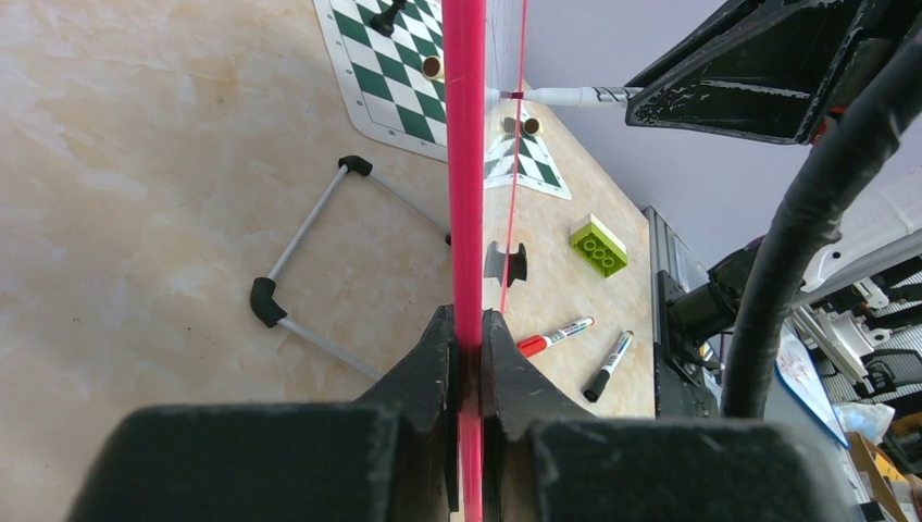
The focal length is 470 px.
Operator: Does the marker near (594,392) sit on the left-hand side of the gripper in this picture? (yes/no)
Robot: no
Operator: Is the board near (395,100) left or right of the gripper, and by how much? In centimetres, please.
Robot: left 6.9 centimetres
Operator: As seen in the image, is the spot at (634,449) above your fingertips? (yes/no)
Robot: no
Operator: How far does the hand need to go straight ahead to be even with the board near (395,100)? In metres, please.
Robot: approximately 0.313 metres
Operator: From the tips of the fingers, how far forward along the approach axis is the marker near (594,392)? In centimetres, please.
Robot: approximately 8.8 centimetres
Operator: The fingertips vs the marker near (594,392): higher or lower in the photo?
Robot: higher
